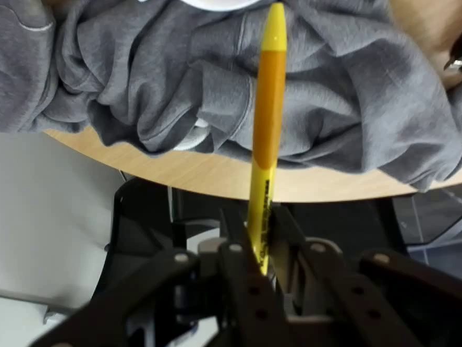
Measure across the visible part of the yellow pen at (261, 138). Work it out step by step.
True span ≈ 1.0 cm
Opposite edges: (252, 138), (279, 140)
Span in the image = √((279 - 252)² + (140 - 138)²) = 27 px
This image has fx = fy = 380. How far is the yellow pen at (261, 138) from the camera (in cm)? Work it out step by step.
Depth = focal length · true span / span in the image = 380 · 1.0 / 27 = 14.1 cm
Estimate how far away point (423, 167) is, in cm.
49.3
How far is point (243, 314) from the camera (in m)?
0.09
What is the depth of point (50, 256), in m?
1.46
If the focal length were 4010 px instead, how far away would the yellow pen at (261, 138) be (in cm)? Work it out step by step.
Depth = focal length · true span / span in the image = 4010 · 1.0 / 27 = 148.5 cm
